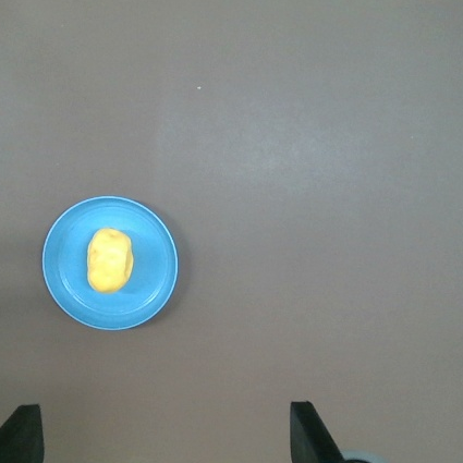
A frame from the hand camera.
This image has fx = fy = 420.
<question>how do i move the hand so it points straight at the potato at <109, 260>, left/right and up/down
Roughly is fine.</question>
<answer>10 cm to the left, 0 cm up.</answer>
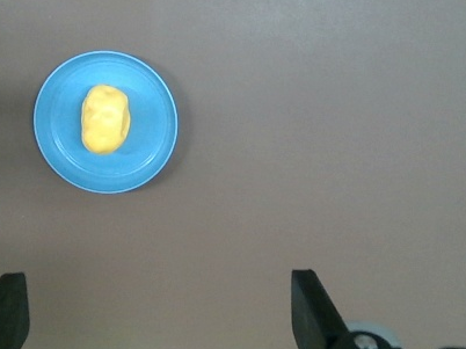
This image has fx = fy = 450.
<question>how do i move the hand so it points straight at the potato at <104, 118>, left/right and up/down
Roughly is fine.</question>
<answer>10 cm to the left, 1 cm up.</answer>
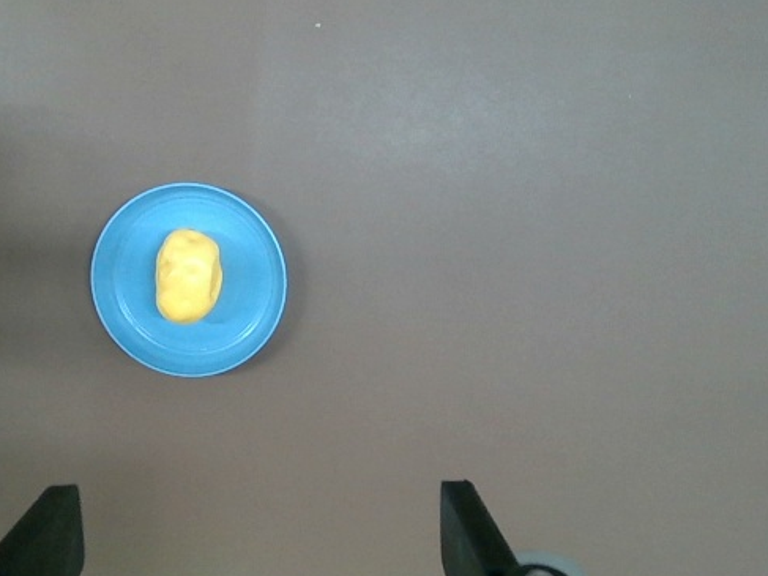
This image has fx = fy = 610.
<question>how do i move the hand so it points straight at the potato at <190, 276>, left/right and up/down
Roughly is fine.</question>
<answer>9 cm to the left, 0 cm up.</answer>
